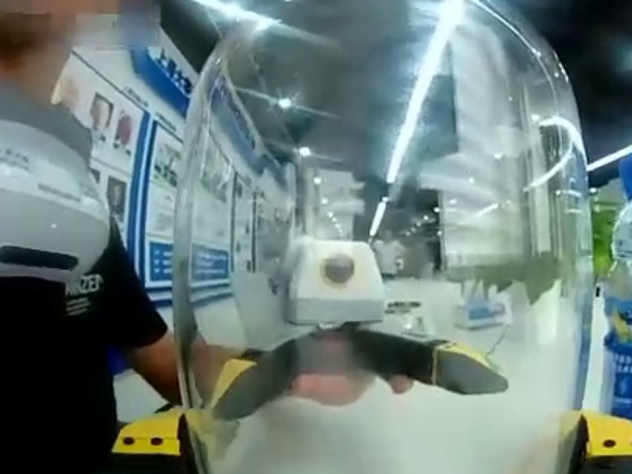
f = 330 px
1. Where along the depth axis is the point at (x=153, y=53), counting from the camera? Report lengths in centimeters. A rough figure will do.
180
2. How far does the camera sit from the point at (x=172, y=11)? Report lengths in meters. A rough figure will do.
1.88
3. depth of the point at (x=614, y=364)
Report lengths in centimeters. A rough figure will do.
11
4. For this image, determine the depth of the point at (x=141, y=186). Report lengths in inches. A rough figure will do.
73
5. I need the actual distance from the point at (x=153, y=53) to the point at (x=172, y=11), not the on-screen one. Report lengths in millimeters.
442
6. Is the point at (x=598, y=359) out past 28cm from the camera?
Yes.
